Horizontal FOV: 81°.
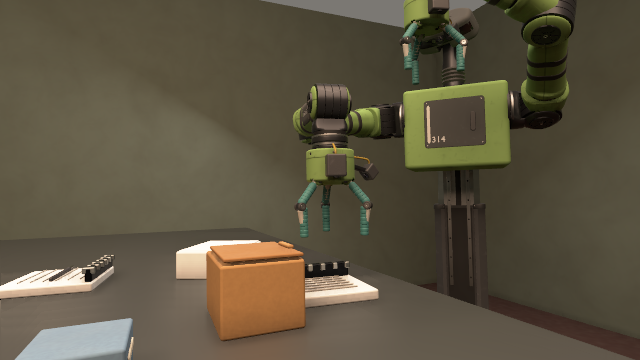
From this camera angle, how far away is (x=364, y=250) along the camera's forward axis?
3.49m

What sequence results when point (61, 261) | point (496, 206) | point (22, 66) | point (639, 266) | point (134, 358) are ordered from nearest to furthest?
point (134, 358) < point (61, 261) < point (639, 266) < point (22, 66) < point (496, 206)

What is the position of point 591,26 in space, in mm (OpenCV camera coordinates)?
(1834, -1037, 2515)

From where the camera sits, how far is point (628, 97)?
231.7 centimetres

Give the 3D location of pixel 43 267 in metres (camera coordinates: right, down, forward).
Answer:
(-0.720, 0.228, 0.969)

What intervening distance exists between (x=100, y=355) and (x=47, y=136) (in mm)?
2860

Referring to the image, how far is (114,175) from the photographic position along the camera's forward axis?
2.71m

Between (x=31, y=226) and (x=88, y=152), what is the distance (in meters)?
0.60

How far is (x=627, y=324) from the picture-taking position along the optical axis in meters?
2.32

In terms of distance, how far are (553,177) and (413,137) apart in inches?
88.59

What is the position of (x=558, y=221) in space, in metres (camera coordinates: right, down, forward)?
(1.747, 0.304, 2.727)

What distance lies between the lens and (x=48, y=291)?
679 mm

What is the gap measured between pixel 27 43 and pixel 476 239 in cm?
305.3

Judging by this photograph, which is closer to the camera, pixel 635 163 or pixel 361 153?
pixel 635 163

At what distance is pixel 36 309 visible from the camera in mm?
596

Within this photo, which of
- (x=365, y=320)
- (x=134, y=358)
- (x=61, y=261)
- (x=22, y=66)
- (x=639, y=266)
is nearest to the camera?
(x=134, y=358)

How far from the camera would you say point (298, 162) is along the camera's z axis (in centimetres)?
327.3

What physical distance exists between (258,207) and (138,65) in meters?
1.42

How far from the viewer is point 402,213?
3677mm

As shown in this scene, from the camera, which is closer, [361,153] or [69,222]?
[69,222]

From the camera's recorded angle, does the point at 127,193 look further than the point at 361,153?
No

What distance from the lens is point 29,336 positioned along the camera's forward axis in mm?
478

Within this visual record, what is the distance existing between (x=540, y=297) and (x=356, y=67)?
2486 mm
